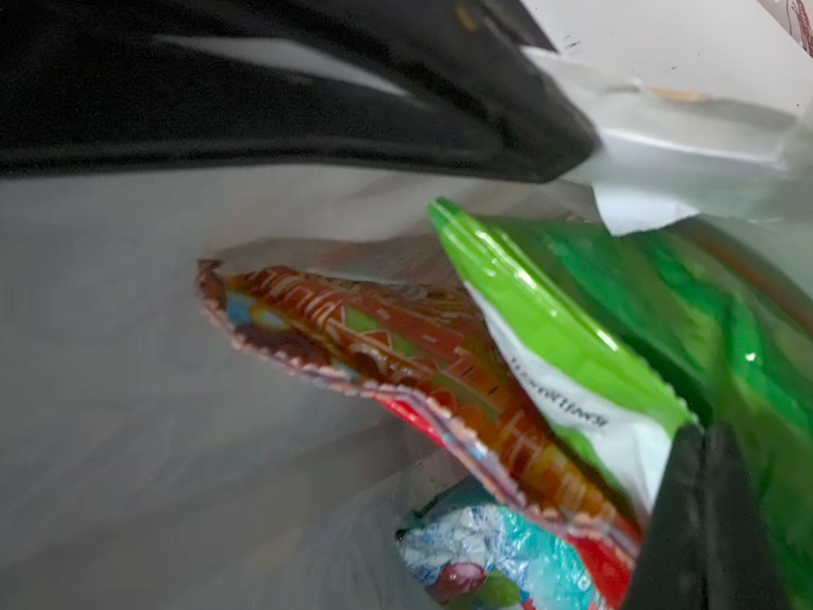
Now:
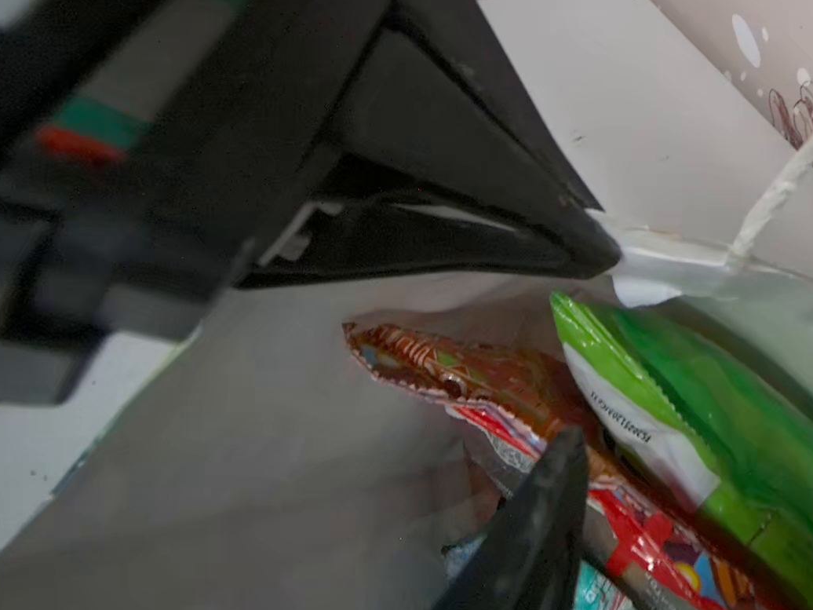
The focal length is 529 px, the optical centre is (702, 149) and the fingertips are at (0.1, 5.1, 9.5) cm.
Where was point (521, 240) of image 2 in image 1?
[415, 111]
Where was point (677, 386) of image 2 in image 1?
[670, 355]
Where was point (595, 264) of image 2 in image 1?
[550, 156]
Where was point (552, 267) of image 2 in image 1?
[473, 160]
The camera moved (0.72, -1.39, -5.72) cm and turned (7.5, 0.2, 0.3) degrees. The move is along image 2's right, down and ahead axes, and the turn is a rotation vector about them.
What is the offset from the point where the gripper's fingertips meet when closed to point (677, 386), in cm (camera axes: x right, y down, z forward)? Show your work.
Match in image 1: (670, 355)
Lens distortion: small, but non-square pixels can throw off triangulation
Estimated depth ≈ 17.1 cm
Right of the camera ≈ -0.8 cm
Down from the camera ≈ 7.2 cm
From the fingertips = (right, down, depth) - fingertips = (-0.8, 7.2, 17.1) - (0.1, 5.1, 9.5) = (-0.9, 2.1, 7.6) cm
Between the fingers? no
